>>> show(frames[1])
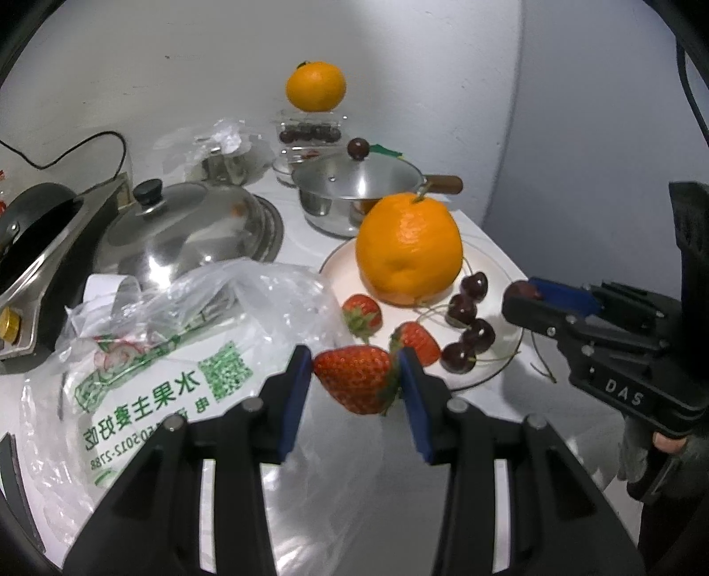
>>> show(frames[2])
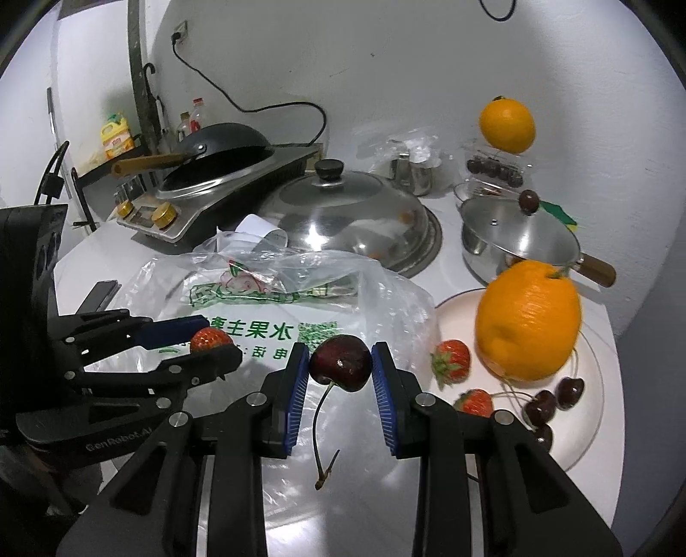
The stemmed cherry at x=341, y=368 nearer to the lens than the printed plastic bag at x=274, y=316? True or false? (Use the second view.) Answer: True.
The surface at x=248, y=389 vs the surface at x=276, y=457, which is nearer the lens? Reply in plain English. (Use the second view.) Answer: The surface at x=276, y=457, I think.
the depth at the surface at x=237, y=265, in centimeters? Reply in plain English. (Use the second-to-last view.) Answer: About 18 centimeters from the camera.
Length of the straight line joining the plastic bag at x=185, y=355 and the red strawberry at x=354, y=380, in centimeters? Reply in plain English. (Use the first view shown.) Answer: Looks like 18 centimeters.
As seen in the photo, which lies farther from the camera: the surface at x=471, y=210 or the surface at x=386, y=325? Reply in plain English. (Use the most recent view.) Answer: The surface at x=471, y=210 is the more distant one.
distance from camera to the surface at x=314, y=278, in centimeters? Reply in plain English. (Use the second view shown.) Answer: It's roughly 24 centimeters from the lens.
